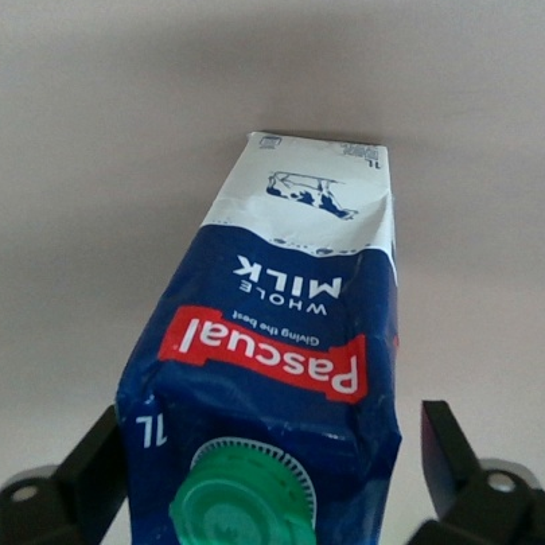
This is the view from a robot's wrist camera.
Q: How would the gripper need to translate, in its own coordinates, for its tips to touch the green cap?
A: Left by 0.2 inches / down by 0.0 inches / back by 1.7 inches
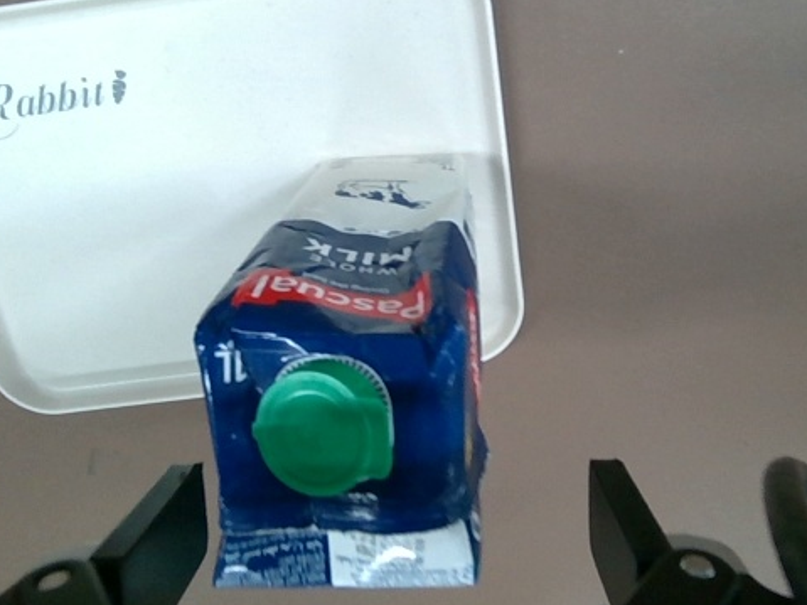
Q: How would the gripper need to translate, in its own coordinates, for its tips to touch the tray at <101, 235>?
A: Left by 6.8 inches / up by 1.5 inches / forward by 7.7 inches
